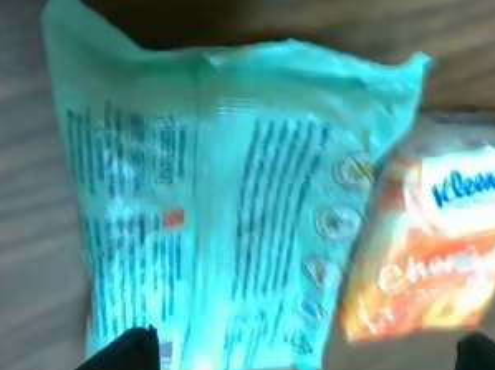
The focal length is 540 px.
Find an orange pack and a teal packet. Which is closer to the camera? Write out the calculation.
Orange pack: pixel (451, 250), depth ≈ 15.8 cm
Teal packet: pixel (207, 203), depth ≈ 12.4 cm
Compare the depths: 12.4 < 15.8
Closer to the camera: teal packet
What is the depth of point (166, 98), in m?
0.110
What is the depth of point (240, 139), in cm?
11.7
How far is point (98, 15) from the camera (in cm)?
11.9
